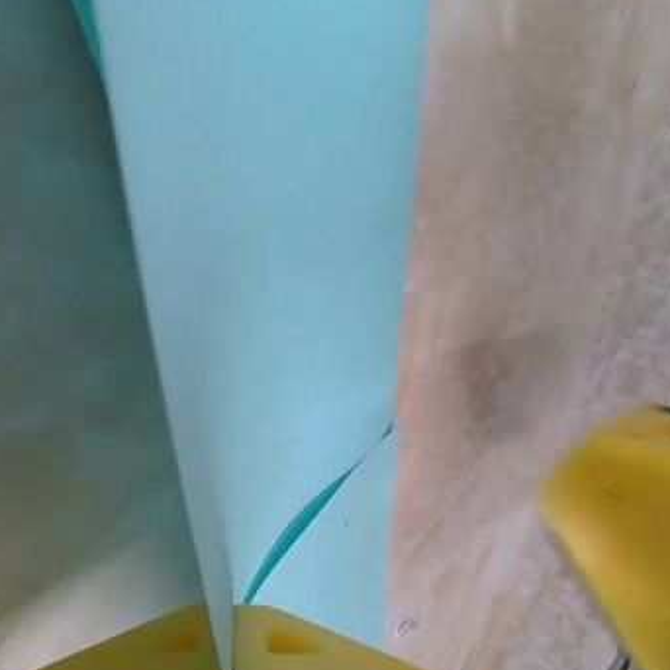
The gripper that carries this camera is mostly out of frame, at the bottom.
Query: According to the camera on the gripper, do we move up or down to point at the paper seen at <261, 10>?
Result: up
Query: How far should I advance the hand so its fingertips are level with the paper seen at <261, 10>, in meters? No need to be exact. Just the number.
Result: 0.03
